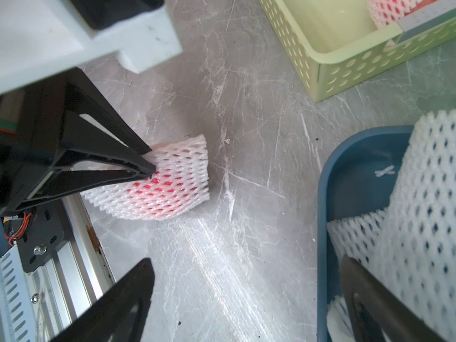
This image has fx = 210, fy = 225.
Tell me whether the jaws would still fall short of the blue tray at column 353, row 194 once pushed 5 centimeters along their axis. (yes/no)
Yes.
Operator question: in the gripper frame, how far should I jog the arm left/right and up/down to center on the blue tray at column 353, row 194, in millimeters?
Right by 101 millimeters, then down by 39 millimeters.
